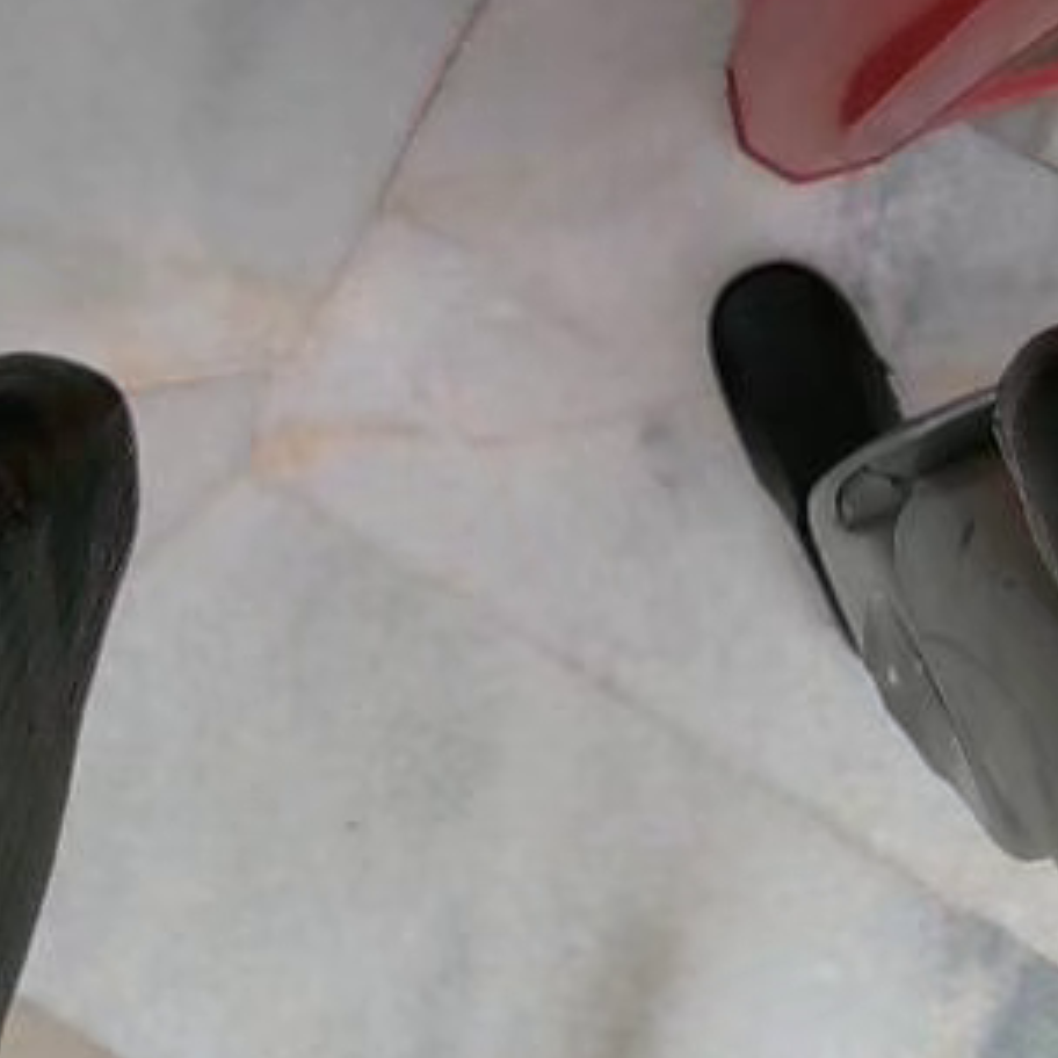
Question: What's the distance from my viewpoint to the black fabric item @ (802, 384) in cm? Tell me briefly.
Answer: Maybe 61.4 cm.

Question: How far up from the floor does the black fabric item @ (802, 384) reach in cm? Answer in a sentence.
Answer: Its top is 3.9 cm up.

